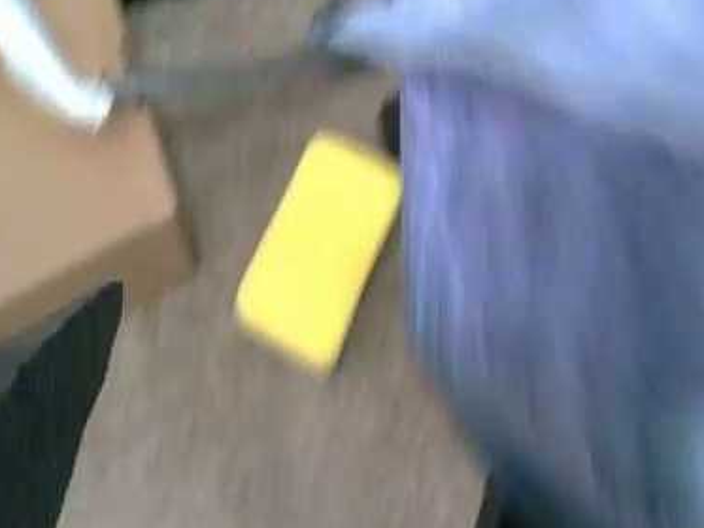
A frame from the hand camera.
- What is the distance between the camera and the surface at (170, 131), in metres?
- 0.433 m
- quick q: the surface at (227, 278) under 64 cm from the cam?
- Yes
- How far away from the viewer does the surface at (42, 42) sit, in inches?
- 13.7 in
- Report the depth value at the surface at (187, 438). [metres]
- 0.350 m
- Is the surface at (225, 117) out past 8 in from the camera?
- Yes
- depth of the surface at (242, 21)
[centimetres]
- 47.0 cm
